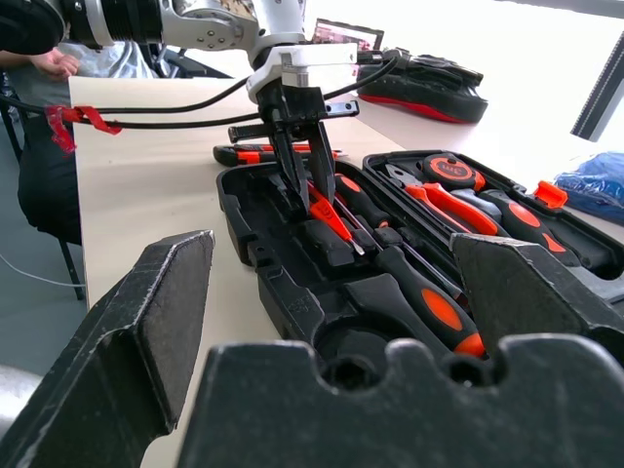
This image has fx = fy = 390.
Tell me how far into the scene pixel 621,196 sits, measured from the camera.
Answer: About 40.3 cm
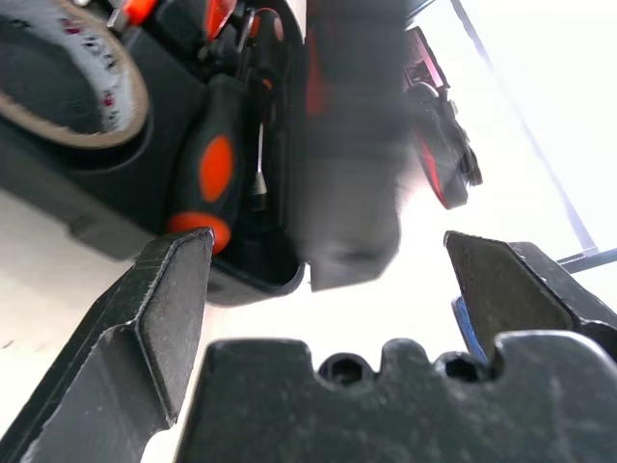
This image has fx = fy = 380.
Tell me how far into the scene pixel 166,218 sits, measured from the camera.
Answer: About 13.9 cm
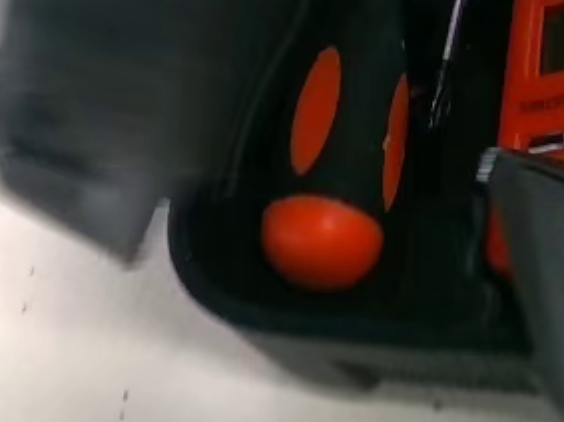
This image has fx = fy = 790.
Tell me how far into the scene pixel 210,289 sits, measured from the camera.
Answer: About 13.1 cm
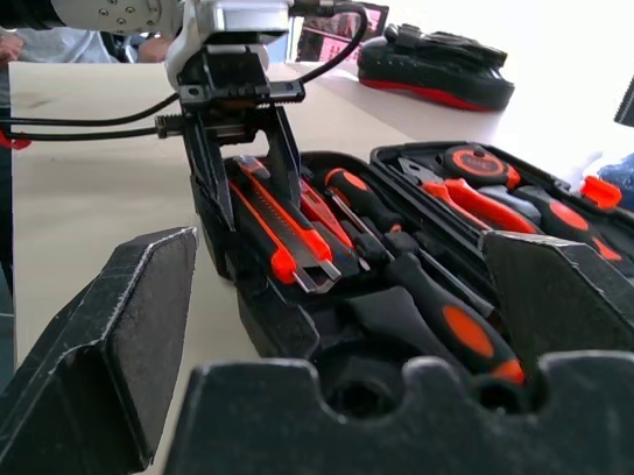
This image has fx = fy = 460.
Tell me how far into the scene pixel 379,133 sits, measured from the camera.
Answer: About 50.7 cm
